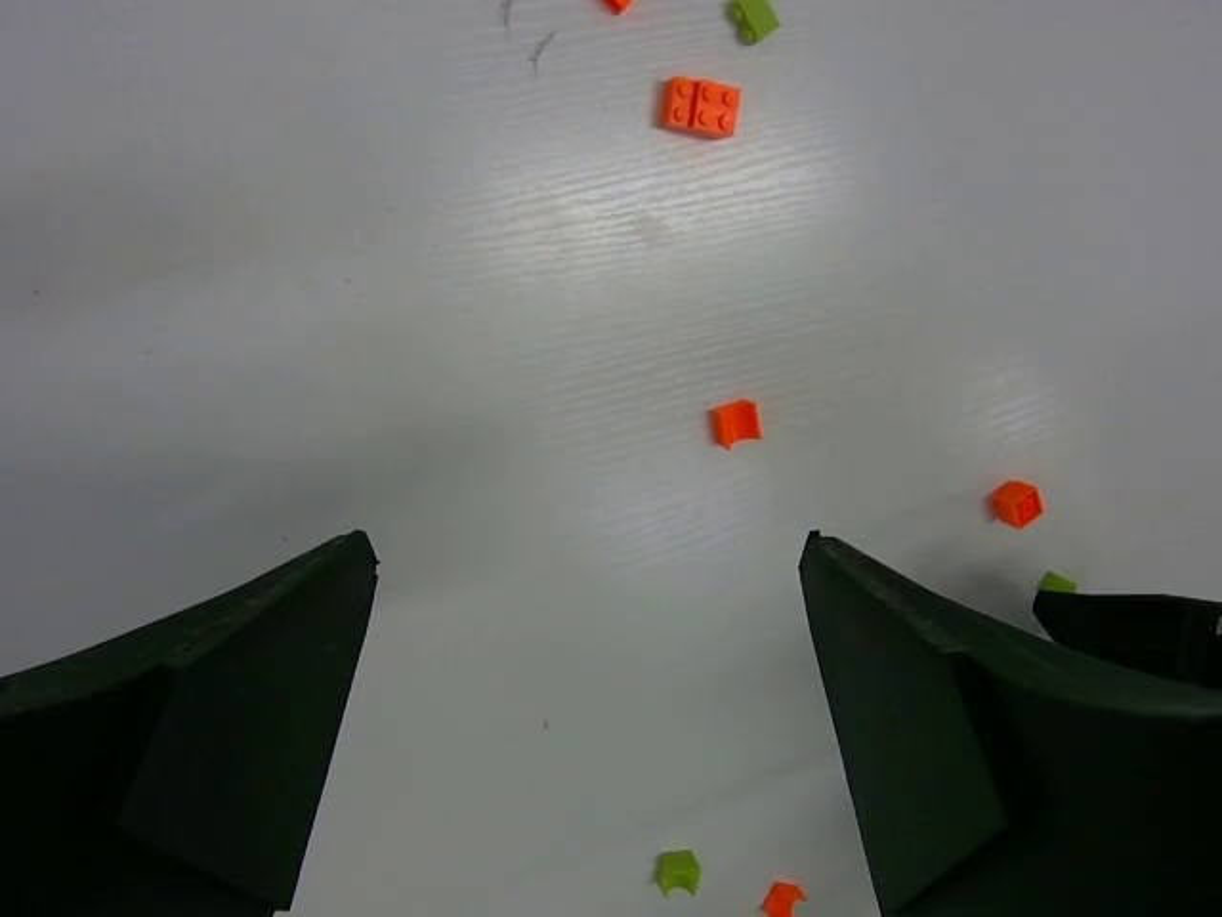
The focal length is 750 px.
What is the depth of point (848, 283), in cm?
30.8
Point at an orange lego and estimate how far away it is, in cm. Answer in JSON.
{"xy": [1016, 501], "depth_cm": 35.4}
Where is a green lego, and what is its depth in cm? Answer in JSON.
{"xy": [676, 864], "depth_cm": 35.4}
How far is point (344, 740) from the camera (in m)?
0.291
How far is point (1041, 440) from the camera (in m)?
0.365
